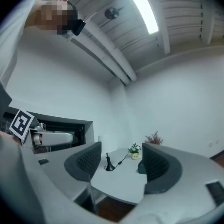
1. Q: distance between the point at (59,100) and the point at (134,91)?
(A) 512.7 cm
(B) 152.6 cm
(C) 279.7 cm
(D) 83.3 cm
(B)
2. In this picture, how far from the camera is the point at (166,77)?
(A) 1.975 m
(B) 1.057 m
(B)
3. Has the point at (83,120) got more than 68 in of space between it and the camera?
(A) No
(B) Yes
(A)
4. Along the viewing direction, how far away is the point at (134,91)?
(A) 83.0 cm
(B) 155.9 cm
(B)
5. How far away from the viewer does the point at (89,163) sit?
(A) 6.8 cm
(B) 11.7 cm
(A)
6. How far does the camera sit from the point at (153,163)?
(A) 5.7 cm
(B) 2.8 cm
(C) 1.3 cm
(A)
